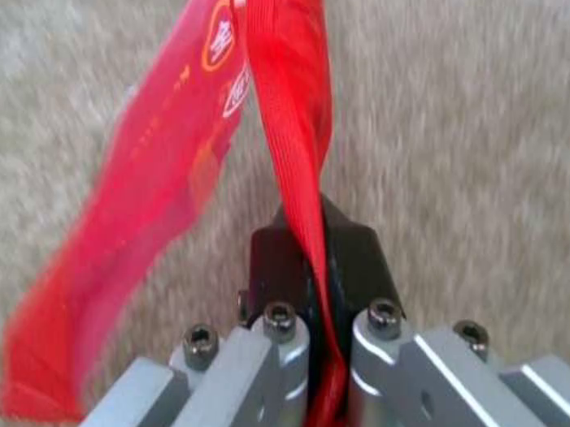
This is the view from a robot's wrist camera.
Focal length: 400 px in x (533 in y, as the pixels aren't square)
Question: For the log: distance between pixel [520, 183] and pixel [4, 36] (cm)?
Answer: 29.7 cm

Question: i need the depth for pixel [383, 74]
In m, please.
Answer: 0.199 m

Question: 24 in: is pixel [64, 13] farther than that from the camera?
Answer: Nope

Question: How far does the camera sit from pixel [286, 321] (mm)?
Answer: 92 mm

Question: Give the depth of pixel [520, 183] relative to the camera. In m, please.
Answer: 0.160 m

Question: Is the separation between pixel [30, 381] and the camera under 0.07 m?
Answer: Nope

